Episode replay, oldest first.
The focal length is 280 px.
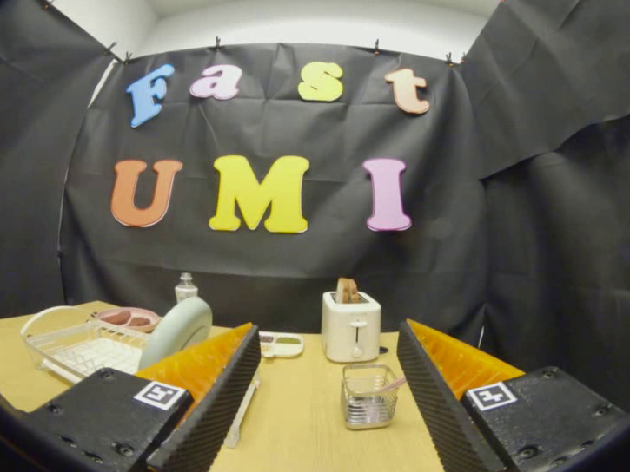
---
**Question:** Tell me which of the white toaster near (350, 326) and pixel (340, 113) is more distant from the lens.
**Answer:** My answer is pixel (340, 113).

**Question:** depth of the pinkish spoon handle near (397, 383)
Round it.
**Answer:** Roughly 32 centimeters.

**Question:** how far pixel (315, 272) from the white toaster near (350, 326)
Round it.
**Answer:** About 38 centimeters apart.

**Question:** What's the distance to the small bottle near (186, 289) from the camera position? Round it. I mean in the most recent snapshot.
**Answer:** Close to 66 centimeters.

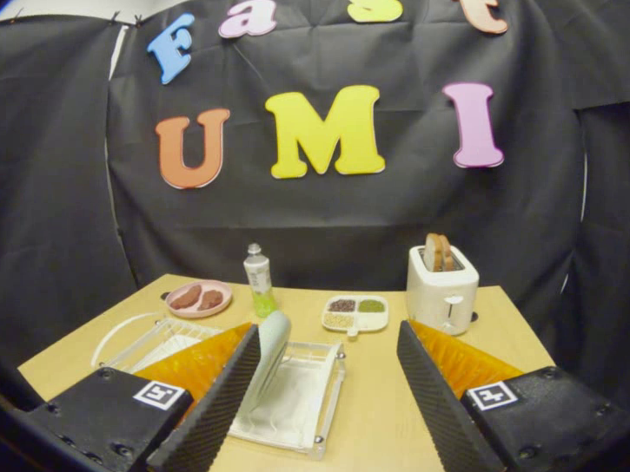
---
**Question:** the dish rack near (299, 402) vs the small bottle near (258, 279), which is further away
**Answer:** Probably the small bottle.

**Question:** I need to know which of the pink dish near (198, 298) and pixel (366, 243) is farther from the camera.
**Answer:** Pixel (366, 243) is the farther one.

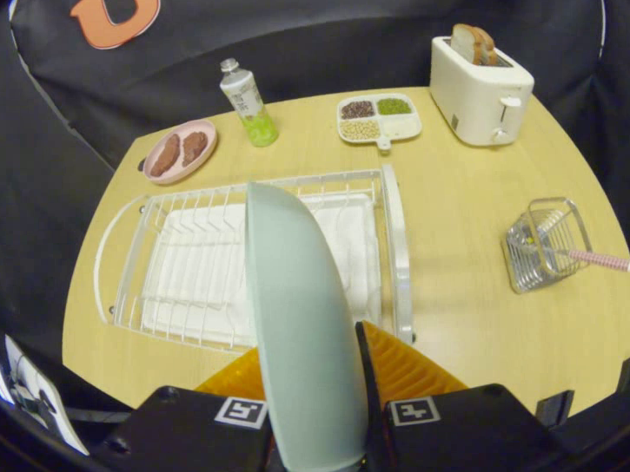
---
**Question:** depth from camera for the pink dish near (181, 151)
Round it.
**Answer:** Maybe 58 centimeters.

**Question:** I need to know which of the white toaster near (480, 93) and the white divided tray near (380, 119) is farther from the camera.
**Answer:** The more distant is the white divided tray.

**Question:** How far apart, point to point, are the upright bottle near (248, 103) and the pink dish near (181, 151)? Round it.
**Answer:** Estimated: 26 centimeters.

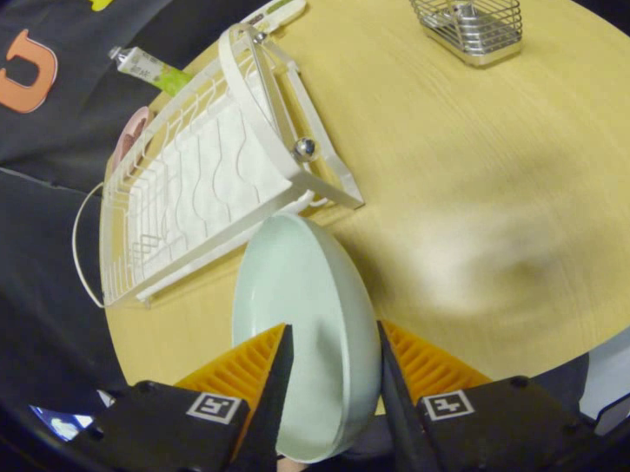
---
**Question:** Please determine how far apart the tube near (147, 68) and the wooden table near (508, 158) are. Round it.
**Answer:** I'd say 57 centimeters.

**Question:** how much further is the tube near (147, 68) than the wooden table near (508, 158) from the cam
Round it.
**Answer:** by 20 centimeters

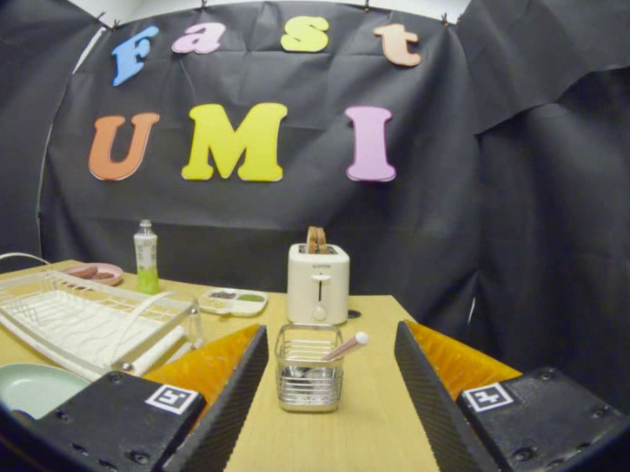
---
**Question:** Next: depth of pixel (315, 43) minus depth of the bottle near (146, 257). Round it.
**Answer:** It's 24 centimeters farther away.

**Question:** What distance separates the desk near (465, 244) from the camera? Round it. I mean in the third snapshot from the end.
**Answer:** Roughly 34 centimeters from the viewpoint.

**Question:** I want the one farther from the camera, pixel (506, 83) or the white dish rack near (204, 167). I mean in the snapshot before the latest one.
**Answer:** The white dish rack near (204, 167) is deeper.

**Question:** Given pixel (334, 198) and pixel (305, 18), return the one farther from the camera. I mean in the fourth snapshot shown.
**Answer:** Pixel (305, 18) is more distant.

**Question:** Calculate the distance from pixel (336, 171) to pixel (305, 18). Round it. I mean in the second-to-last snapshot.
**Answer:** About 35 centimeters, straight-line.

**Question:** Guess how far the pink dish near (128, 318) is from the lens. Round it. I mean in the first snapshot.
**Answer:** About 68 centimeters.

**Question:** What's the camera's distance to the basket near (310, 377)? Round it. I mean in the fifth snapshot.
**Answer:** 26 centimeters, roughly.

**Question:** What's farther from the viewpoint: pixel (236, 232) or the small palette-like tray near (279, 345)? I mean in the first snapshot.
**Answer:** I'd go with pixel (236, 232).

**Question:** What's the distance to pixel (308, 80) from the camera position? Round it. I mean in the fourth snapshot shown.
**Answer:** Around 27 centimeters.

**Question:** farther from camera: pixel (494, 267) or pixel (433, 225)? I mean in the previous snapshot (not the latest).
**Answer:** Probably pixel (433, 225).

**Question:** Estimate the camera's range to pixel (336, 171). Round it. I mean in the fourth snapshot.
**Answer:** The depth is 21 centimeters.

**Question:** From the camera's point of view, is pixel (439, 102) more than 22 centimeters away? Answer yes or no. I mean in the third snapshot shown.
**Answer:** Yes

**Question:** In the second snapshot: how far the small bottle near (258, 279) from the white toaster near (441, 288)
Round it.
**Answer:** About 41 centimeters, straight-line.

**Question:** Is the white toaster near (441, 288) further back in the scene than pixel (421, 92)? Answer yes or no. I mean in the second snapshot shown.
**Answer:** No

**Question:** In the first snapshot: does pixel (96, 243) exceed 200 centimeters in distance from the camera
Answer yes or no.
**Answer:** No

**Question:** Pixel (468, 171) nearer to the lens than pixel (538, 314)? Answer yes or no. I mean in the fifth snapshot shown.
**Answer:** No

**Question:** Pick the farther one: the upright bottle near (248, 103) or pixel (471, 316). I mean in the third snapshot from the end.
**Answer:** The upright bottle near (248, 103), I'd say.

